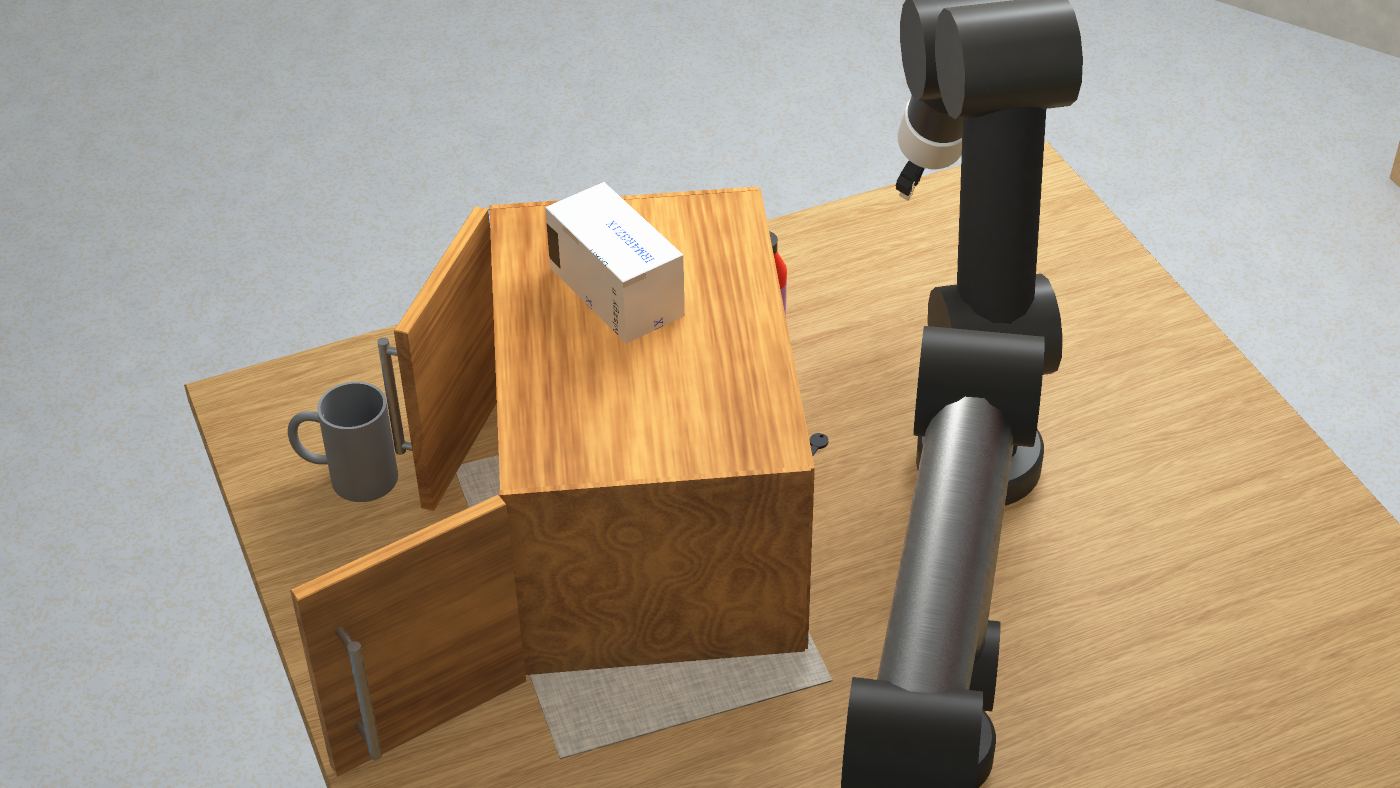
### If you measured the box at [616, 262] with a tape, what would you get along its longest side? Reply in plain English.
The true length of the box at [616, 262], not its pixel size, is 0.16 m.

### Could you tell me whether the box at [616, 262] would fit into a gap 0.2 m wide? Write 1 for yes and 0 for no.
1

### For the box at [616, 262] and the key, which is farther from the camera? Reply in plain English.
From the camera's viewpoint, the farther of the box at [616, 262] and the key is the key.

